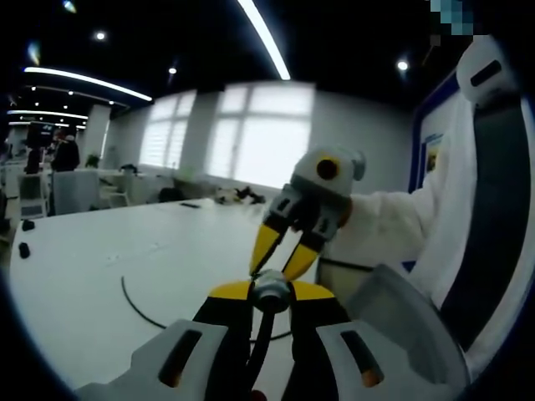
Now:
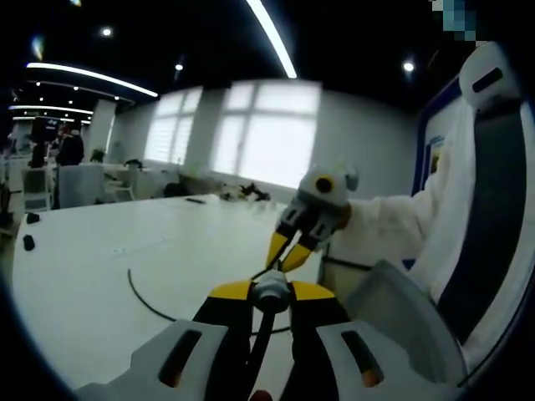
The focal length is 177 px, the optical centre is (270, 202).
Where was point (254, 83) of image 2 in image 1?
[248, 85]
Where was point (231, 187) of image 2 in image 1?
[226, 191]
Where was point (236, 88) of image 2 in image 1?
[229, 91]
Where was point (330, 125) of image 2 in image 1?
[325, 126]
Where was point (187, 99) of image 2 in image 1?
[181, 103]
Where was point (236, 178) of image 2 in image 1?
[230, 181]
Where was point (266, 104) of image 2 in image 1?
[260, 106]
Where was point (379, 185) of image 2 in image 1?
[376, 184]
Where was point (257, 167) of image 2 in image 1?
[251, 169]
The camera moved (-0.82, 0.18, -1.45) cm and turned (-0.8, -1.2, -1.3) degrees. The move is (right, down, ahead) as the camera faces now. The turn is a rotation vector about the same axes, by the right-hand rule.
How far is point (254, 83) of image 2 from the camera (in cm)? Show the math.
In image 1: (248, 85)
Lens distortion: too large to triangulate
Estimated depth ≈ 249.2 cm
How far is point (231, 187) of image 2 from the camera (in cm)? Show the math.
In image 1: (226, 191)
Lens distortion: small
Corrected for the turn = (226, 191) rotated by (0.8, 1.2, 1.3) degrees = (230, 188)
Disparity in x = 230 - 231 = -1 px, too small to triangulate
Estimated depth ≈ 170.7 cm
